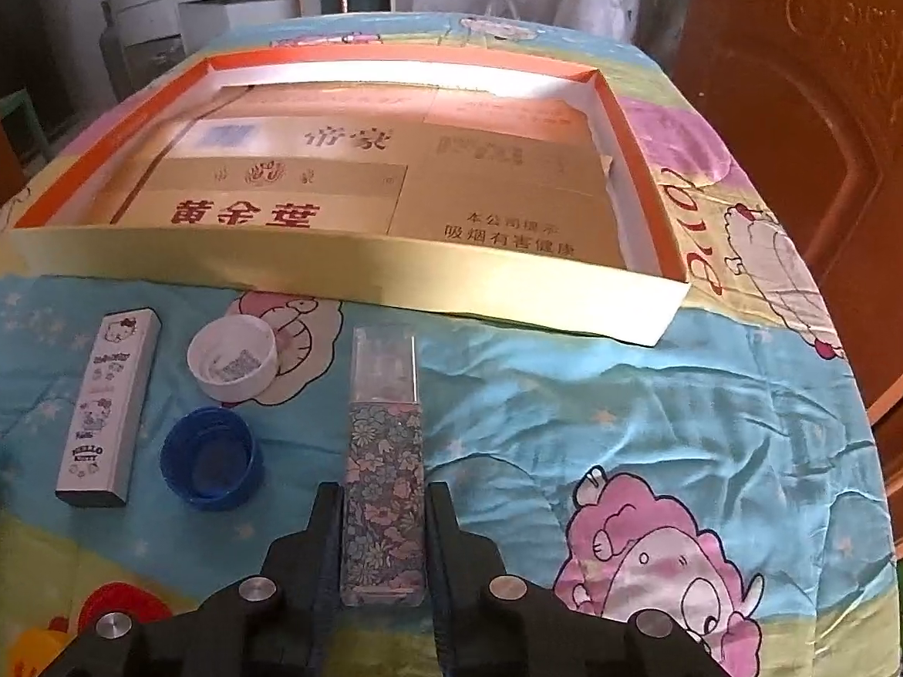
[request] Looking at the white cap, how wide is it? Roughly is fine.
[reply] 3 centimeters
[request] Need depth of the white cap from the camera. Roughly is fine.
[reply] 15 centimeters
